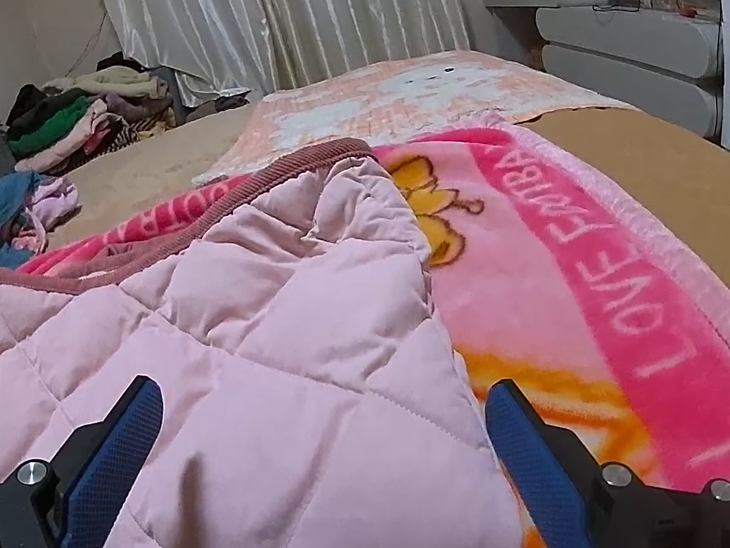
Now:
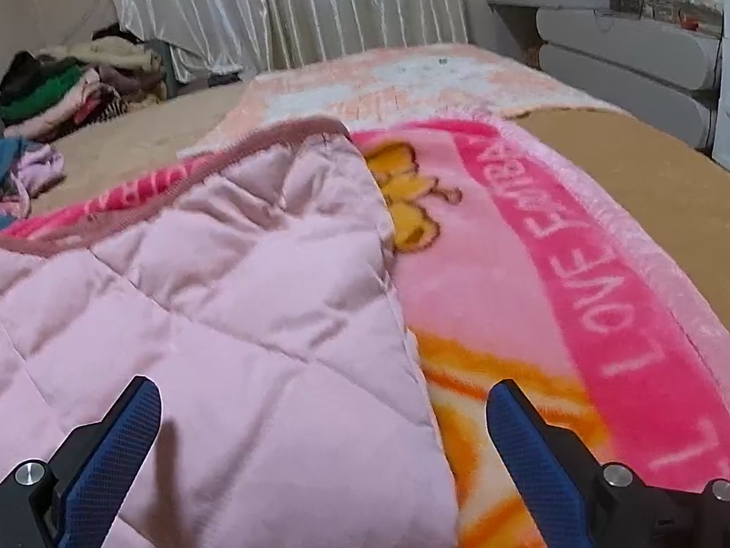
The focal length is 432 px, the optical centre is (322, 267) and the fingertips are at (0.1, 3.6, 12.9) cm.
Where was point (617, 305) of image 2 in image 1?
[647, 305]
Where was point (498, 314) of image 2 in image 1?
[531, 324]
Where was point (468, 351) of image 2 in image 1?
[506, 364]
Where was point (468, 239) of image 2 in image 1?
[494, 249]
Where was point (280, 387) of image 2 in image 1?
[336, 420]
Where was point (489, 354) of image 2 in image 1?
[527, 365]
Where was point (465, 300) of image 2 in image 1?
[498, 312]
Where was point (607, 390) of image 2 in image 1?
[644, 391]
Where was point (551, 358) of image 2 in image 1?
[586, 364]
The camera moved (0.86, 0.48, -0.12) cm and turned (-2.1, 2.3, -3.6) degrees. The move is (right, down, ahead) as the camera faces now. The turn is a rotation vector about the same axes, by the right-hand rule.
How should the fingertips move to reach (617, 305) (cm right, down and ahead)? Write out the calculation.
Same point in image 1: (647, 305)
Lens distortion: too large to triangulate
Depth by eye ~ 23.9 cm
Right of the camera ~ 19.7 cm
Down from the camera ~ 2.6 cm
Offset = (right, down, depth) - fingertips = (19.7, 2.6, 23.9) - (0.1, 3.6, 12.9) = (19.6, -1.0, 11.0) cm
Would closing now pinch that exact spot? no
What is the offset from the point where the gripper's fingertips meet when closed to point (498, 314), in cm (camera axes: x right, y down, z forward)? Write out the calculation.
Same point in image 1: (531, 324)
Lens distortion: too large to triangulate
Depth by eye ~ 26.6 cm
Right of the camera ~ 11.5 cm
Down from the camera ~ 3.1 cm
Offset = (right, down, depth) - fingertips = (11.5, 3.1, 26.6) - (0.1, 3.6, 12.9) = (11.4, -0.5, 13.7) cm
Would closing now pinch that exact spot? no
